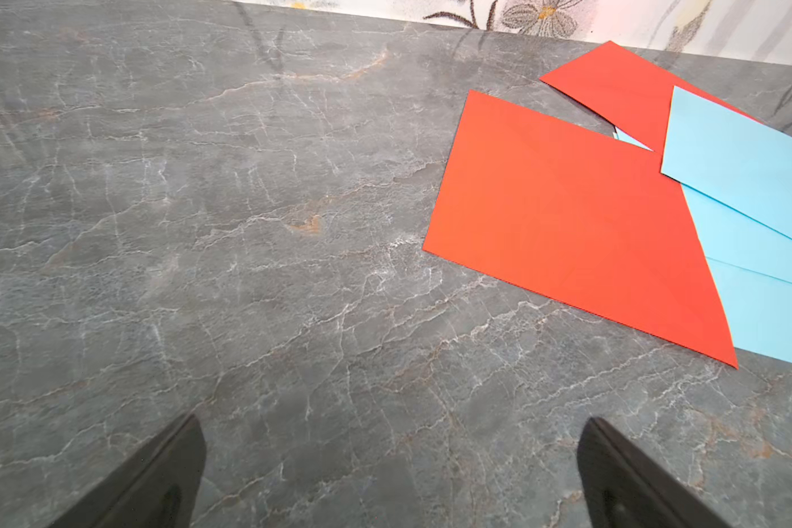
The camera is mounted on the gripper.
(1) In 3D, how far are the fingertips from the red sheet at [609, 79]?
Solution: The red sheet at [609, 79] is 0.447 metres away.
(2) How far does the light blue paper at [791, 322] sit to either side of the jaws?
Solution: I'd say 0.257 metres to the right.
(3) how far do the fingers have to go forward to get to the light blue paper at [791, 322]
Solution: The light blue paper at [791, 322]: 0.126 metres.
(4) quick check: the red paper at [560, 211] left or right of the tool tip
Solution: Right, I think.
(5) How far ahead along the tool axis is the red paper at [560, 211] from the TCP?
Solution: 0.181 metres or so.
